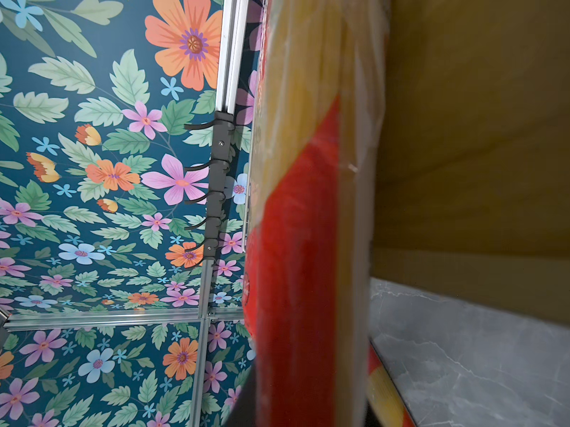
How much farther away does point <122, 180> sit than point <117, 126>? I need it in centimetres. Format: JSON
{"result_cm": 7.6}
Say how far point <92, 74> is from point <181, 57>. I need it in centimetres. Format: JSON
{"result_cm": 12.8}
the depth at point <111, 206>? I need it in centimetres. Format: JSON
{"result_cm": 53.4}
What's the depth to point <181, 57>? I need it in centimetres. Format: JSON
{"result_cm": 35.8}
Of point <92, 74> and point <156, 164>, is the latter farther from the camera? Format: JSON
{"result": true}
Let me know the depth of point <185, 181>. I need it in centimetres. Format: JSON
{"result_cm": 51.7}
